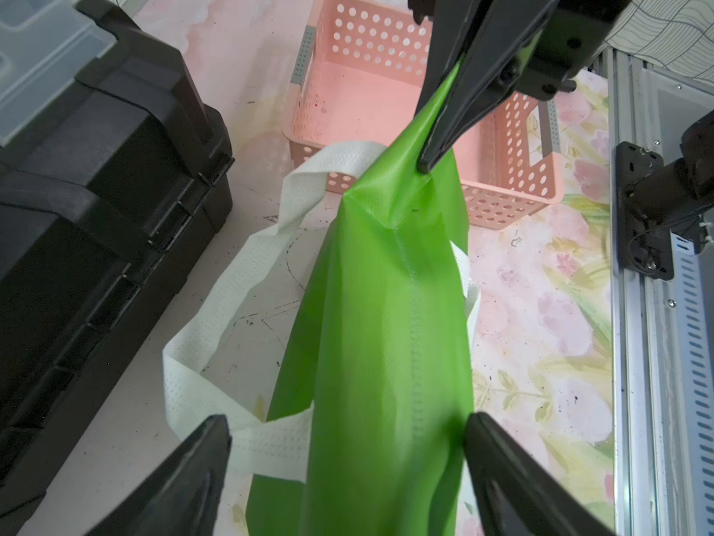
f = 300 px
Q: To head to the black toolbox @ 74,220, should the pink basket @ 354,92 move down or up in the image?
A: down
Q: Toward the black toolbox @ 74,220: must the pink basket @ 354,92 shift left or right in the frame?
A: left
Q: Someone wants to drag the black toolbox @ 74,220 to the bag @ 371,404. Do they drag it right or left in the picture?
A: right
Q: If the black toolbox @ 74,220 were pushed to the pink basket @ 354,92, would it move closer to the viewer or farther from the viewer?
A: farther
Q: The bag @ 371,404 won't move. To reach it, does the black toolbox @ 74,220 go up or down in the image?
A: down
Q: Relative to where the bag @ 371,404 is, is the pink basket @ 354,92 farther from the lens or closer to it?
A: farther
